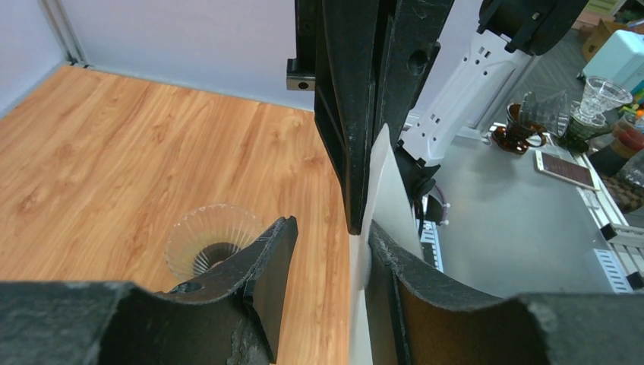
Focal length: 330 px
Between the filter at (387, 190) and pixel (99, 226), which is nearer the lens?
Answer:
The filter at (387, 190).
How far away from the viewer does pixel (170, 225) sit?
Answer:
Roughly 536 millimeters.
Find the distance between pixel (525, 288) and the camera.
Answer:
Roughly 575 millimeters.
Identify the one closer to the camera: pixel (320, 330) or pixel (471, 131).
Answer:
Pixel (320, 330).
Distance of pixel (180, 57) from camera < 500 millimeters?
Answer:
No.
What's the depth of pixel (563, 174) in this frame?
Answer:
Roughly 788 millimeters.
